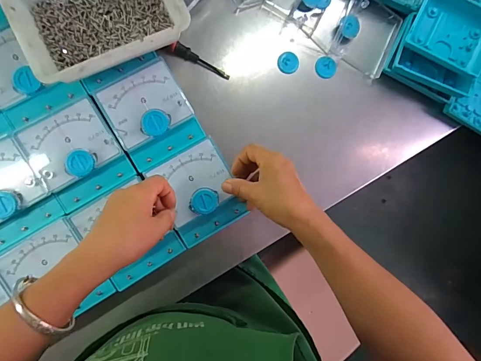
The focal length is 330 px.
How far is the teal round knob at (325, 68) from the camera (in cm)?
48.4
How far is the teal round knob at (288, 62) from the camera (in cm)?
47.9
